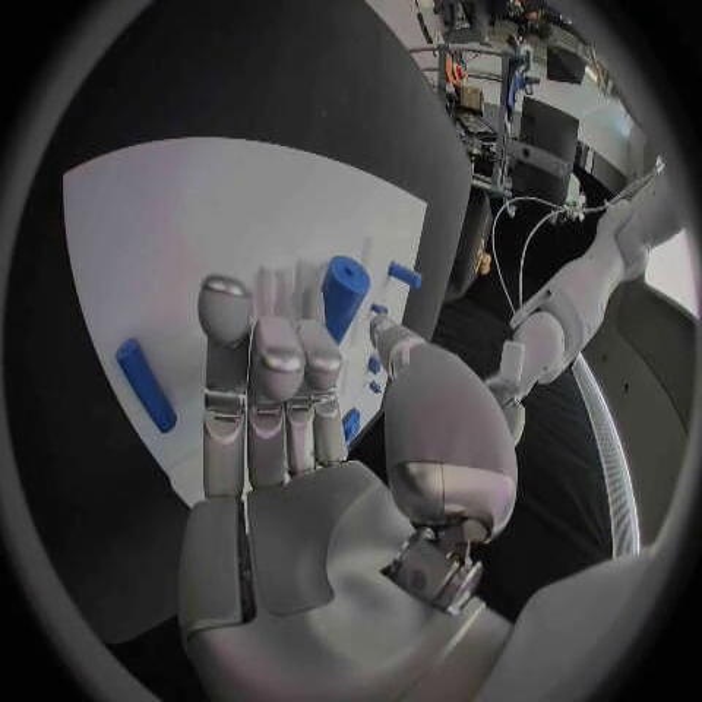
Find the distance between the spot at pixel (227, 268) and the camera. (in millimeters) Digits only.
104
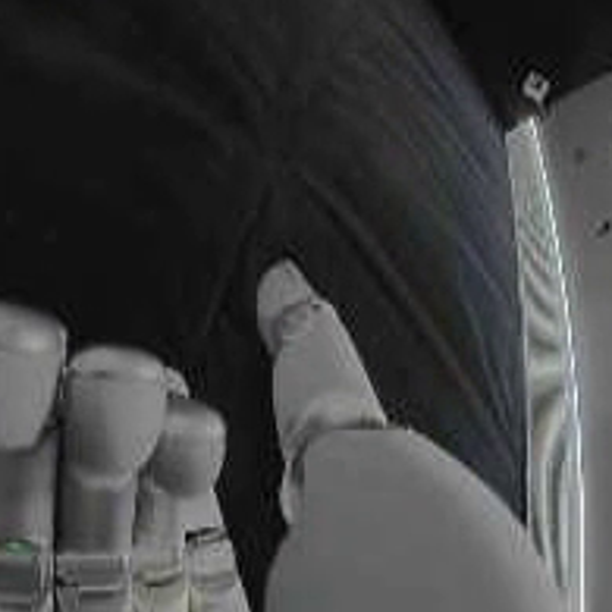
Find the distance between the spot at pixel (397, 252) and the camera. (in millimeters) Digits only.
1243
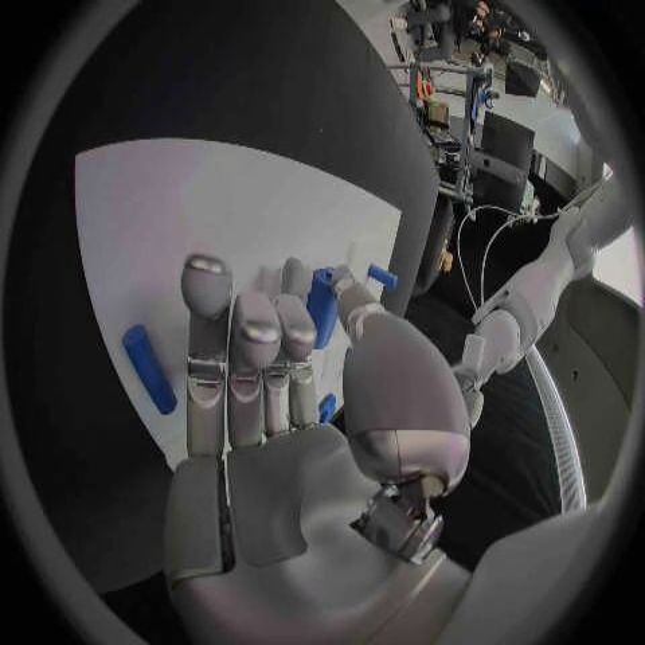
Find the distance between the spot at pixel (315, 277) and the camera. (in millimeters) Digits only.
143
